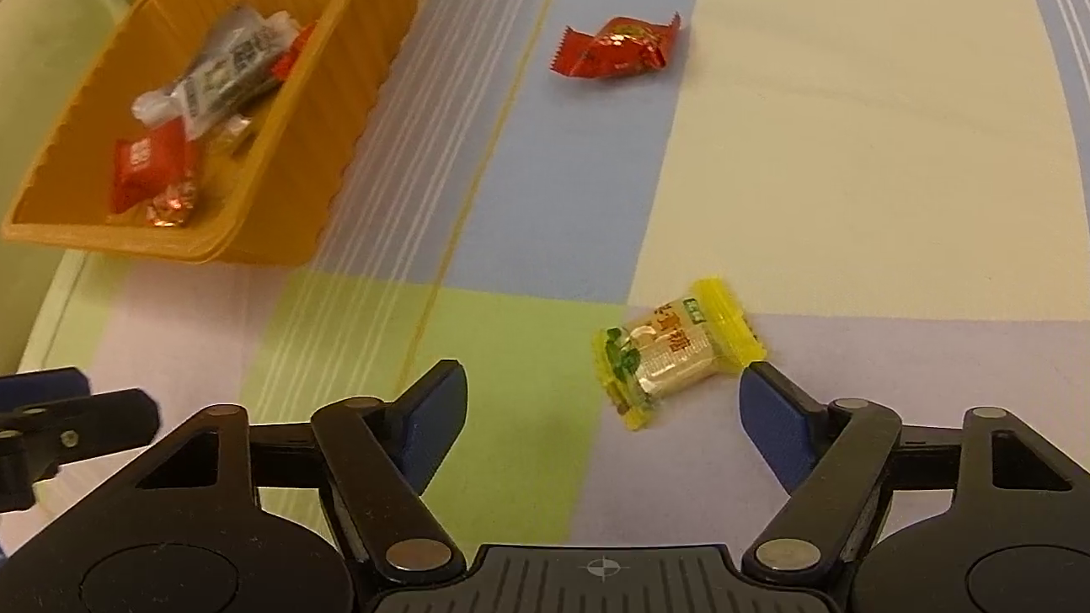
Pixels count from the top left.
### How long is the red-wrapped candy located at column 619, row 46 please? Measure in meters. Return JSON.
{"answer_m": 0.046}

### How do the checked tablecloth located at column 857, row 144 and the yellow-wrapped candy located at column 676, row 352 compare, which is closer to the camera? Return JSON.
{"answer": "yellow-wrapped candy"}

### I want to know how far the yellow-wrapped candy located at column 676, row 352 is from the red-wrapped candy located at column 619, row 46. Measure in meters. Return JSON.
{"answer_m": 0.117}

